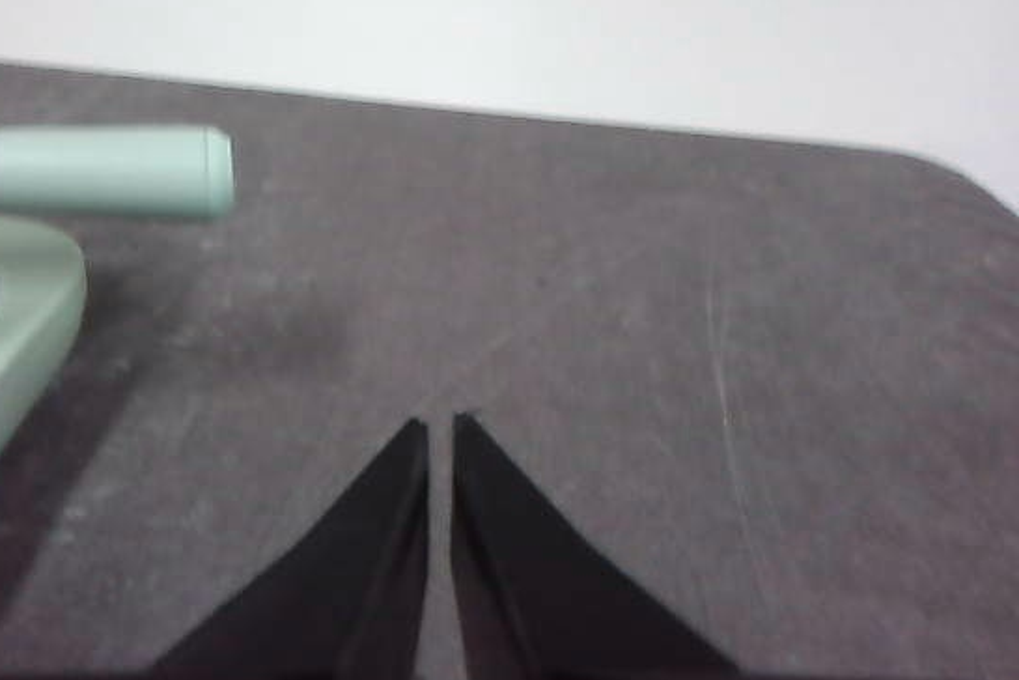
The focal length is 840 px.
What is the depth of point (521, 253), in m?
0.496
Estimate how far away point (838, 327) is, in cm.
45.6
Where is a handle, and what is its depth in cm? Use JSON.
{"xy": [129, 170], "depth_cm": 27.2}
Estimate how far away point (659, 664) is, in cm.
6.6
